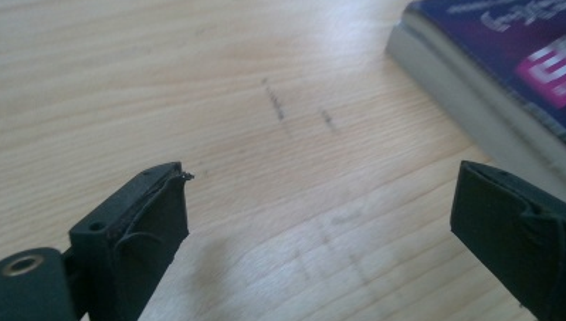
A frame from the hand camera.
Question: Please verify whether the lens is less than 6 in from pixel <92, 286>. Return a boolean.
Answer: True

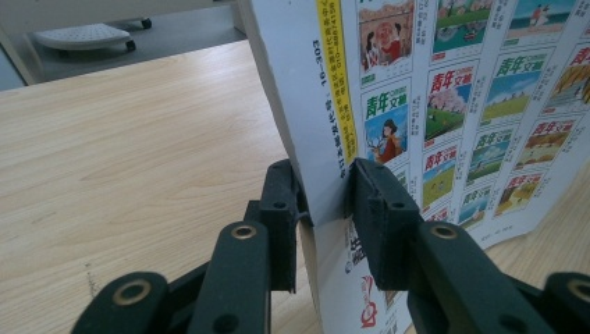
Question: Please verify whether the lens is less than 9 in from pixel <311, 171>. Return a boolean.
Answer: True

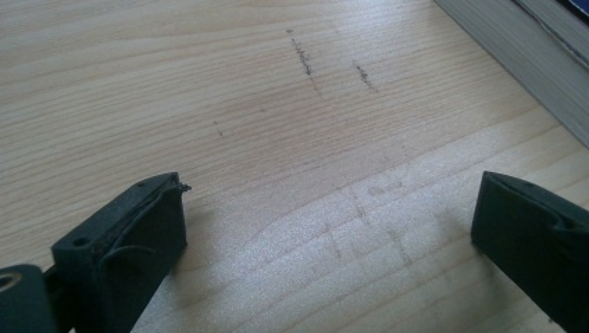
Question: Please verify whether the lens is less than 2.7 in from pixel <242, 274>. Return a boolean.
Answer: False

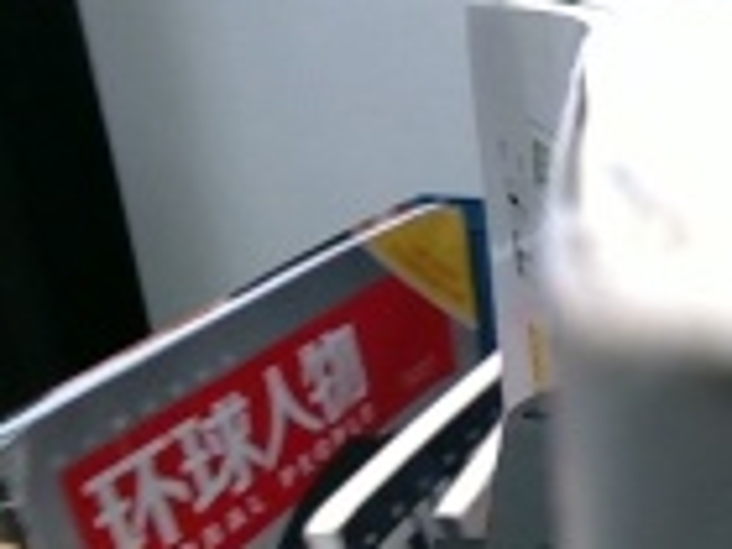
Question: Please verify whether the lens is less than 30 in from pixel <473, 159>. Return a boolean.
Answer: False

